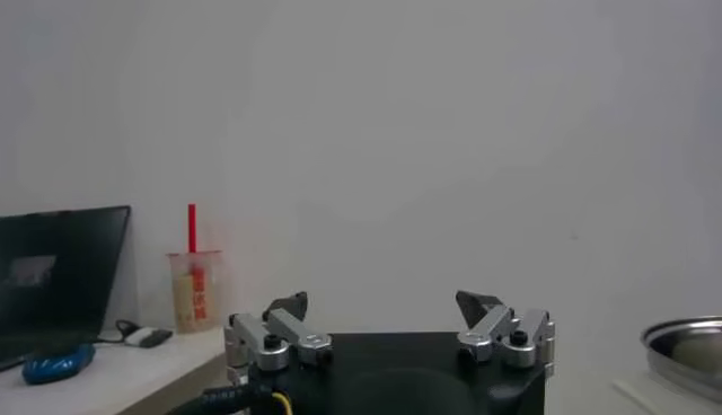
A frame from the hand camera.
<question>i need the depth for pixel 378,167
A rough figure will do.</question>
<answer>About 67 centimetres</answer>
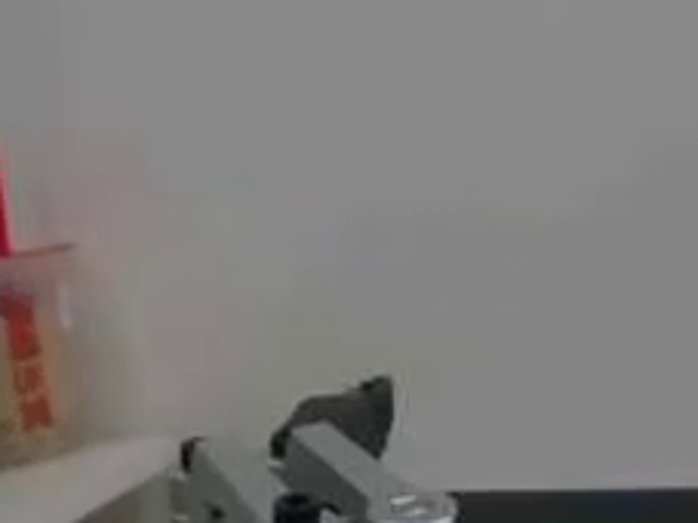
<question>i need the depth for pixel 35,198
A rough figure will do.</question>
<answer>About 79 centimetres</answer>
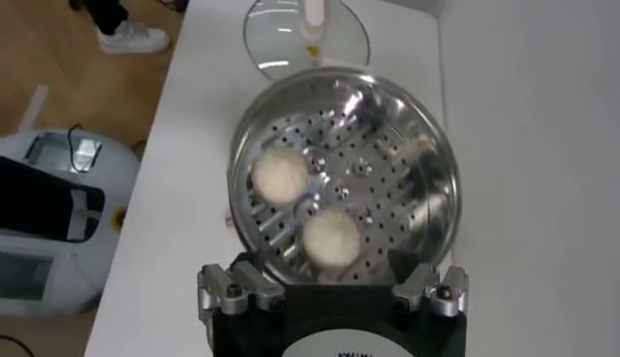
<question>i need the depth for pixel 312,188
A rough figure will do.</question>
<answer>About 45 centimetres</answer>
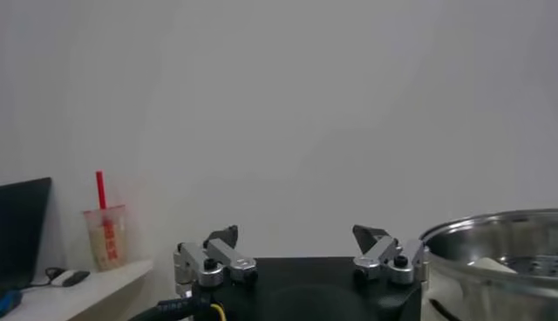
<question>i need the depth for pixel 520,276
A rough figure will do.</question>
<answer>About 25 centimetres</answer>
